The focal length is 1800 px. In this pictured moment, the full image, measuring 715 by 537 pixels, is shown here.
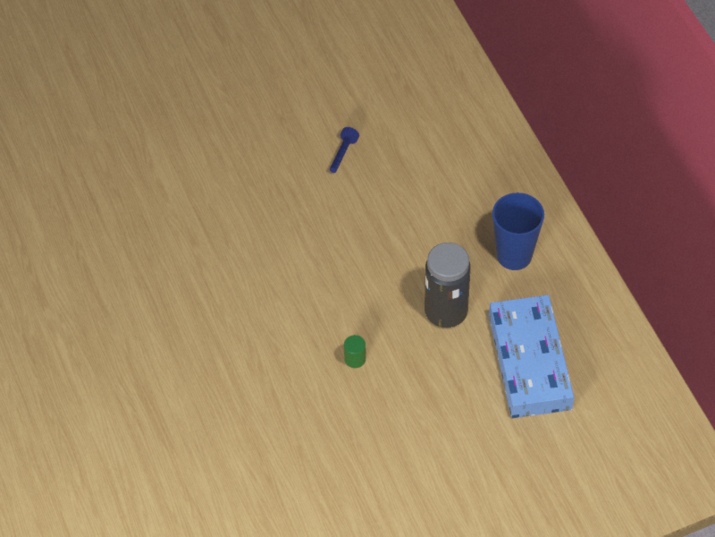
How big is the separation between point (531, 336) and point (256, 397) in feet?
1.327

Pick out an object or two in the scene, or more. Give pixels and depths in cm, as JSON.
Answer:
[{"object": "box", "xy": [531, 356], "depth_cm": 257.1}, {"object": "bolt", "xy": [348, 139], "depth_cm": 281.7}]

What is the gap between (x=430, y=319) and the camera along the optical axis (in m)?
2.641

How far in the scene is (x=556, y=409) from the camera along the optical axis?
2.556 metres

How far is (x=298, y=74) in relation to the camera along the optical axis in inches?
114.82

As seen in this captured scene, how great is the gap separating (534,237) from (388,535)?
0.491m

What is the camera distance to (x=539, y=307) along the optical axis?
2617 mm

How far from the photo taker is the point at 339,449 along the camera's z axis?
8.327 feet

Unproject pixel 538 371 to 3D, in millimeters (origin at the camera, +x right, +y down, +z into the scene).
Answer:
(257, 147, 2557)

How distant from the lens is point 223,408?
8.459 feet

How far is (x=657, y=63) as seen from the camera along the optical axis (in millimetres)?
2949

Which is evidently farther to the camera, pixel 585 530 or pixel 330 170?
pixel 330 170

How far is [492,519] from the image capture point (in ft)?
8.116

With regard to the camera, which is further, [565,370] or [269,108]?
[269,108]

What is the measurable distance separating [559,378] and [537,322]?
9.6 cm

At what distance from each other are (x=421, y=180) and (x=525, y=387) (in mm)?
418

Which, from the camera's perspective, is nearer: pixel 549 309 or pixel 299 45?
pixel 549 309

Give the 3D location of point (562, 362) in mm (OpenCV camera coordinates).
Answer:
(292, 134, 2565)
